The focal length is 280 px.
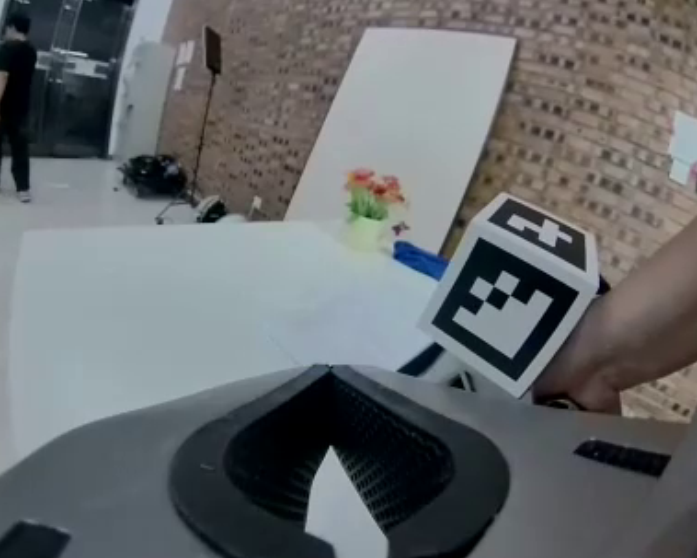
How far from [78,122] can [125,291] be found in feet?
16.337

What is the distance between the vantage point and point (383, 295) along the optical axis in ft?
1.609

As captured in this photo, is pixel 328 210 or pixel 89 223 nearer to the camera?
pixel 328 210

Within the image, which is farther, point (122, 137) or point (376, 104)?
point (122, 137)

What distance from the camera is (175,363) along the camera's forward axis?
0.229 m

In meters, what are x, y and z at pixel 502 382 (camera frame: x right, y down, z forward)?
(0.075, 0.052, 0.127)

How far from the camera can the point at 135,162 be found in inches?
97.07

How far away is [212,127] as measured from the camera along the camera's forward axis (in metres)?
2.325

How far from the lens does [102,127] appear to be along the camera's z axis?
295.1 cm

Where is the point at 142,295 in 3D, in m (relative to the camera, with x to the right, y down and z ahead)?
(-0.240, 0.028, 0.281)

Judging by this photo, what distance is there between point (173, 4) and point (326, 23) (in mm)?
3620

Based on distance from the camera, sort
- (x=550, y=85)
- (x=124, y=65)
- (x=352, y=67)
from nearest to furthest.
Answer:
(x=550, y=85)
(x=352, y=67)
(x=124, y=65)

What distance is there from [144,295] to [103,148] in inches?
197.54

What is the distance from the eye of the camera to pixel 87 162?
2867 millimetres

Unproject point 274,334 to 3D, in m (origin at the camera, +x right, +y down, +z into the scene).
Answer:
(-0.084, 0.066, 0.318)

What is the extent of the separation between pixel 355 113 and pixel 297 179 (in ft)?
2.325

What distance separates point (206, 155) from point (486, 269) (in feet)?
9.955

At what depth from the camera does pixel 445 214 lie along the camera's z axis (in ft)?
3.774

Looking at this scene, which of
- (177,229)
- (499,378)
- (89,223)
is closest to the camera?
(499,378)

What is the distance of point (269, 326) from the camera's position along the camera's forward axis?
324 mm

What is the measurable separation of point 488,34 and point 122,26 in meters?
4.947

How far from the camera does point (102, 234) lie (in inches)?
13.41

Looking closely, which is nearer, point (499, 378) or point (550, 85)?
point (499, 378)
